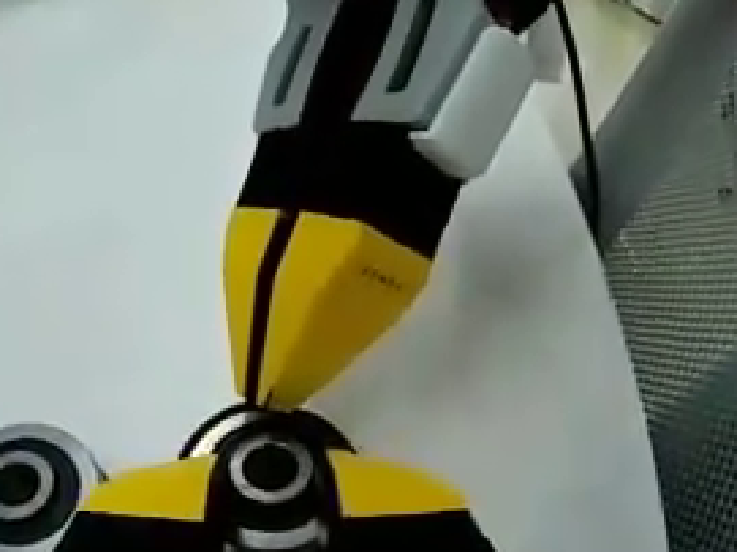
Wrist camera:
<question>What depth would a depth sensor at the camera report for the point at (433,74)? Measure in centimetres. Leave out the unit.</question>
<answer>11.3</answer>
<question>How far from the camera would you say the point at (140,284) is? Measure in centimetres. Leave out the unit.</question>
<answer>20.0</answer>
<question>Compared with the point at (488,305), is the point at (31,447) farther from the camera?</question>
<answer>nope</answer>
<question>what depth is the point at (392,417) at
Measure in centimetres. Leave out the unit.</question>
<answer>16.8</answer>
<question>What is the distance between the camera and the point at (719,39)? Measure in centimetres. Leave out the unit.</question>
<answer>21.6</answer>
